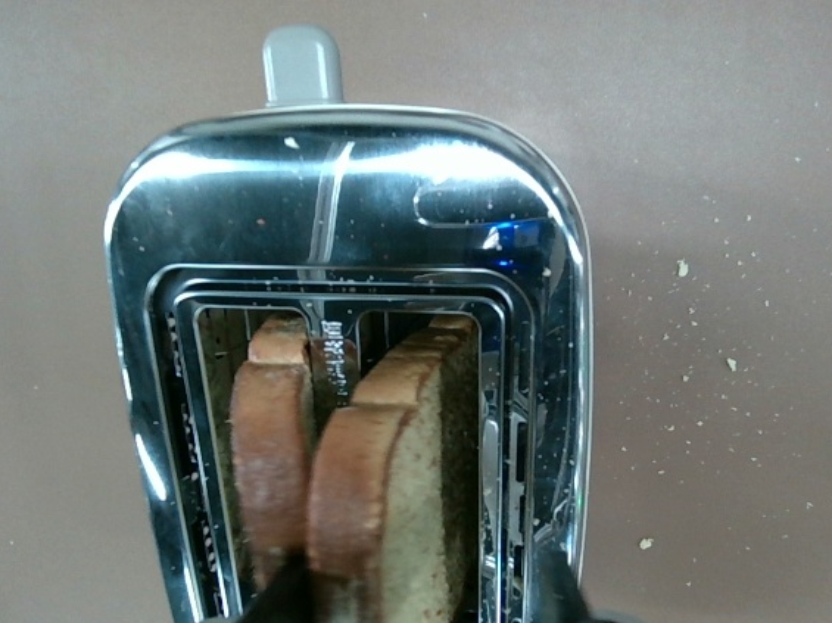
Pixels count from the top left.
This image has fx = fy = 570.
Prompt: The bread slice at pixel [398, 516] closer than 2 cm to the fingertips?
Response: no

